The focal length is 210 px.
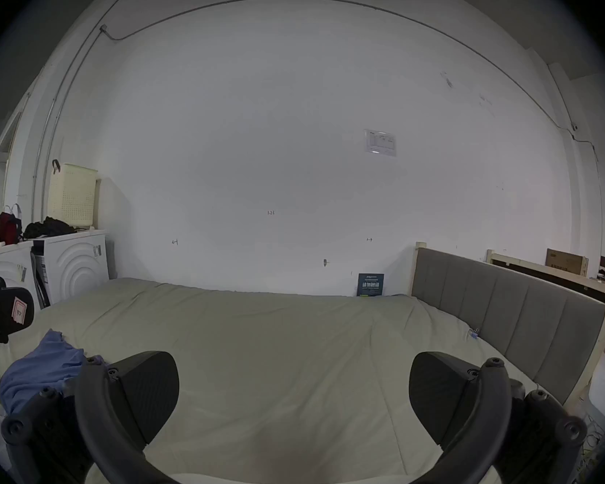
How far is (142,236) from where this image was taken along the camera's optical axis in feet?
3.878

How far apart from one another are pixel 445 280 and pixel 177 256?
1.582m

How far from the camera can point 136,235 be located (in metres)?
1.178

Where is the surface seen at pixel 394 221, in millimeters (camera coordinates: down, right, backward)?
(-139, 592, -1244)

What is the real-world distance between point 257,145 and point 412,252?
1209 millimetres

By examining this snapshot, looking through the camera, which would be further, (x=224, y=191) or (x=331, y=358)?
(x=224, y=191)

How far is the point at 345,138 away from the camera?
3.925ft

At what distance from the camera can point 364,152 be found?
1.207m

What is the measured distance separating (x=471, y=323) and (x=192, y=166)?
171.8 centimetres

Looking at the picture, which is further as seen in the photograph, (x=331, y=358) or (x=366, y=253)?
(x=366, y=253)

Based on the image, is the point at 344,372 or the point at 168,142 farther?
the point at 168,142

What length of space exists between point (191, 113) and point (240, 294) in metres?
1.272

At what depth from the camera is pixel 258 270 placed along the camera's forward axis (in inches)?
48.47

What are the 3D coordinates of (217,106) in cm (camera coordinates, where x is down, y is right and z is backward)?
(-93.0, -56.1, -114.0)

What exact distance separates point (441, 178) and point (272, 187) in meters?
1.189

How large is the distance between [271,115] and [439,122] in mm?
1244

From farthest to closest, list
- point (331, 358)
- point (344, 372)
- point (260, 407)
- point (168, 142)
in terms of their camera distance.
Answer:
point (168, 142)
point (331, 358)
point (344, 372)
point (260, 407)

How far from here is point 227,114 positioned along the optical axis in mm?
1149

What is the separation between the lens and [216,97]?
1132mm

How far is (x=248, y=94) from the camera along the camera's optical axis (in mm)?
1143

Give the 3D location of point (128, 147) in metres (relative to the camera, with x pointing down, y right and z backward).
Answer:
(-0.768, -1.343, -1.122)

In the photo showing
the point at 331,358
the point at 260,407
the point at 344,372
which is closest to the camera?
the point at 260,407

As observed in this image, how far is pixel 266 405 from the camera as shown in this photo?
0.363 m
